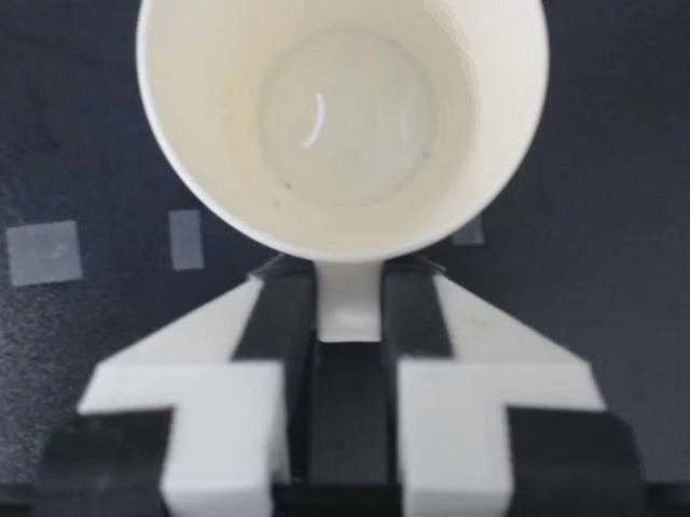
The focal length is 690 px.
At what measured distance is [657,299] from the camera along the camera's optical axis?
22.0 centimetres

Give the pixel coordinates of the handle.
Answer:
[347,307]

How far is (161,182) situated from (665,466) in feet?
0.616

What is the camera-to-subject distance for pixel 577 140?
217 millimetres

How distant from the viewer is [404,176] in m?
0.213

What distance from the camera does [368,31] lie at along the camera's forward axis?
0.210 meters

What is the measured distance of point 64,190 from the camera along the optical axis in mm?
219

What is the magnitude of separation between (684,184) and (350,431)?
133mm

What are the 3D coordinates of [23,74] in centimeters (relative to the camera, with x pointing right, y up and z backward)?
(-10.1, 6.2, -21.7)

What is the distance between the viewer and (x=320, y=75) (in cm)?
21.4

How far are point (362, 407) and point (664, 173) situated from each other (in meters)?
0.122

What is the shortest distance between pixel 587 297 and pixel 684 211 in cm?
4.1

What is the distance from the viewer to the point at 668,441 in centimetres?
22.3

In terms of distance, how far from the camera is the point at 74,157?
0.218m

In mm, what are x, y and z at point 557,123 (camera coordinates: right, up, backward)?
(68, 46, -217)
